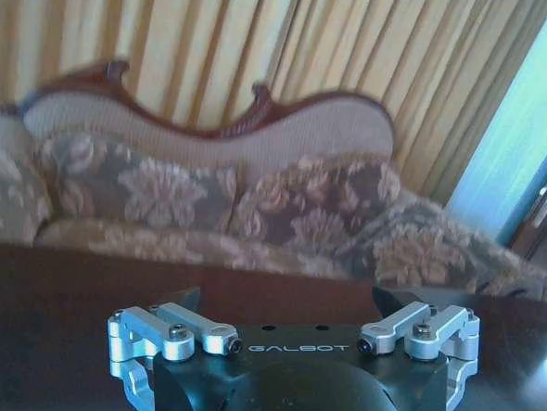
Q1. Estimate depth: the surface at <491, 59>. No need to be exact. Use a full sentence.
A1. The z-distance from the camera to the surface at <491, 59> is 2.5 m.

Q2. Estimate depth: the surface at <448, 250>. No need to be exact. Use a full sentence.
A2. The z-distance from the camera to the surface at <448, 250> is 1.2 m.

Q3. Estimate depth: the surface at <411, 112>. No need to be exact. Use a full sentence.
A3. The z-distance from the camera to the surface at <411, 112> is 2.5 m.

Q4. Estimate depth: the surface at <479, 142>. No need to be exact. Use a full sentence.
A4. The z-distance from the camera to the surface at <479, 142> is 2.3 m.

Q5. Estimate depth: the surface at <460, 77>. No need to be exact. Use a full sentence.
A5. The z-distance from the camera to the surface at <460, 77> is 2.5 m.

